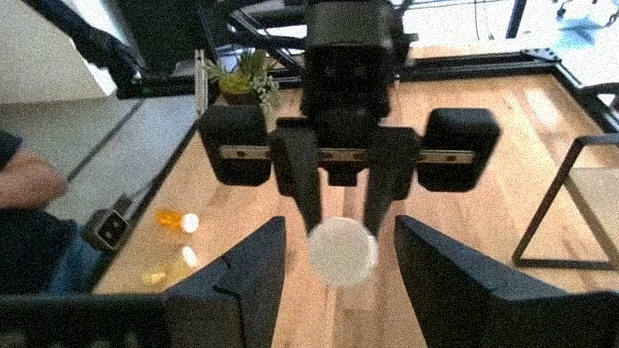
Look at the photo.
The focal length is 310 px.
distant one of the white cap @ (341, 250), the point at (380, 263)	the point at (380, 263)
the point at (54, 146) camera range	90.7 in
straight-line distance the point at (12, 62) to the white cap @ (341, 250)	142.3 in
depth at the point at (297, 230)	17.1 in
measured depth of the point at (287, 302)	14.3 in
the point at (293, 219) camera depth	17.7 in
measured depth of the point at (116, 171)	78.6 in
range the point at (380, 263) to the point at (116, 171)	83.2 in
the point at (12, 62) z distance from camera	100.4 in
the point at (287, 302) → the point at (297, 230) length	4.0 in
